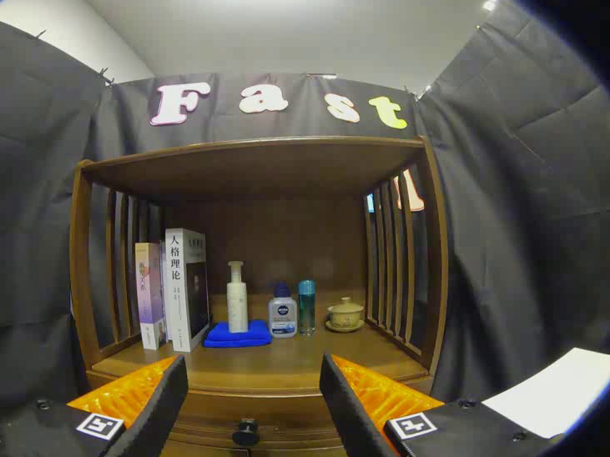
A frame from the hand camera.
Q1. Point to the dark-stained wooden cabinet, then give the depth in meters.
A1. (257, 308), 0.636m

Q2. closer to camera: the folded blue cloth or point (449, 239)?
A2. the folded blue cloth

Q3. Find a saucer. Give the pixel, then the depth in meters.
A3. (345, 329), 0.549m

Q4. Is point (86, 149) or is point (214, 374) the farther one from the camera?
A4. point (86, 149)

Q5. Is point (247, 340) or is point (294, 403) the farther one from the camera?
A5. point (247, 340)

